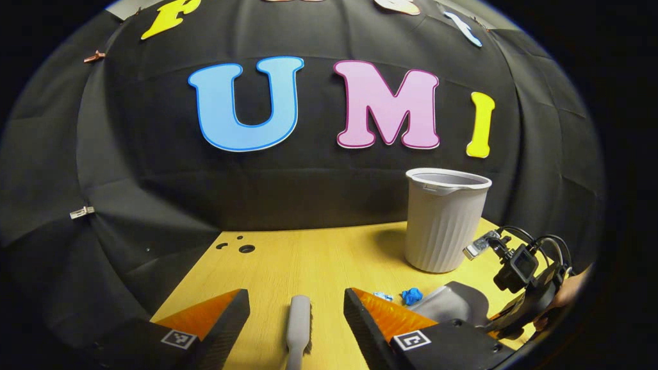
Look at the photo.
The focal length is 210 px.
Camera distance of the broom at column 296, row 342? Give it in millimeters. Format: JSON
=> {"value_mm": 209}
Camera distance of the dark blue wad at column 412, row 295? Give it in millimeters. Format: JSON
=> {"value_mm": 342}
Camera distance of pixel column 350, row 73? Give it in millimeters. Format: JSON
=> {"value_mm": 475}
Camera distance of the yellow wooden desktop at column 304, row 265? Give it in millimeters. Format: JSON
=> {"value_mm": 475}
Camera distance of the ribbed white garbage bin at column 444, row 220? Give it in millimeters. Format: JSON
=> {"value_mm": 377}
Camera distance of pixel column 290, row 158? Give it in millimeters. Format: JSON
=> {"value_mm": 535}
